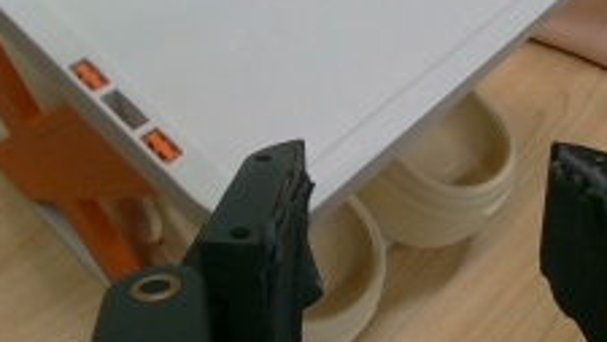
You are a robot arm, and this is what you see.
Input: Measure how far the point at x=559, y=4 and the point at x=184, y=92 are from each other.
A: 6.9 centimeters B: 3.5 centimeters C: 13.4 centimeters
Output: C
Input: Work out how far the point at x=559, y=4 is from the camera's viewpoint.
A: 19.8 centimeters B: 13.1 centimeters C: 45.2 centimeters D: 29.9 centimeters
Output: A
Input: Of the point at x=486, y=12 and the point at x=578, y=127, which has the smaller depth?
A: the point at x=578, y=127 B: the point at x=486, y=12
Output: B
